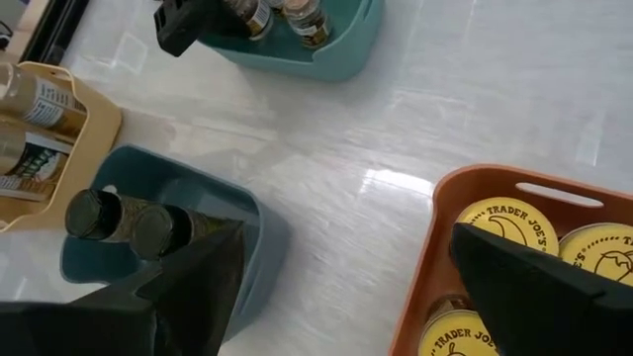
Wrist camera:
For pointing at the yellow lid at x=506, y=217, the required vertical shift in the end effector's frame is down.
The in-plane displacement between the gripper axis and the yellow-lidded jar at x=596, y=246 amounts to 4.9 inches to the right and 1.1 inches down.
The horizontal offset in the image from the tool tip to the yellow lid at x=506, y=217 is 3.4 inches to the right.
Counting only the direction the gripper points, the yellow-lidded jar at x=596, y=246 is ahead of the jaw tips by 1.5 inches.
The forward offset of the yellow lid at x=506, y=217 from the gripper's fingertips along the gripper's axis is 2.1 inches.
